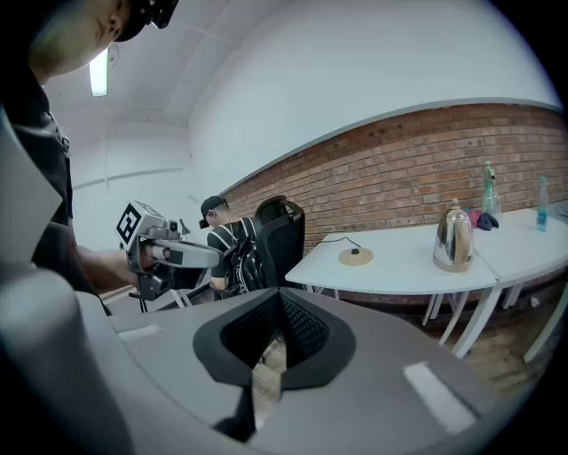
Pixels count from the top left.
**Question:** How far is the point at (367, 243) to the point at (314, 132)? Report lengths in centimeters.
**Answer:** About 77.0 cm.

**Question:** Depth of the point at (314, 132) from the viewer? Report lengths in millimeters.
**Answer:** About 787 mm.

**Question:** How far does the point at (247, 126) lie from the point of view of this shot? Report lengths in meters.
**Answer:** About 1.130 m.

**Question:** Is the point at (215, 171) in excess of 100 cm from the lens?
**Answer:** Yes.

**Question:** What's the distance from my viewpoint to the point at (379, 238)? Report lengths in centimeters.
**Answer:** About 68.4 cm.

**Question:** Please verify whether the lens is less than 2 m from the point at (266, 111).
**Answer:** Yes.

